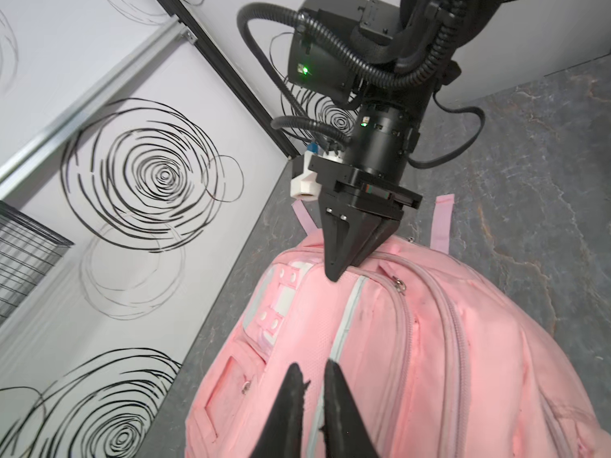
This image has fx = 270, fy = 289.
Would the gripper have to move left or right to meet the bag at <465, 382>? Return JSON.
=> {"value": "right"}
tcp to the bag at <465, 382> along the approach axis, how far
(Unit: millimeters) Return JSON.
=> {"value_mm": 48}
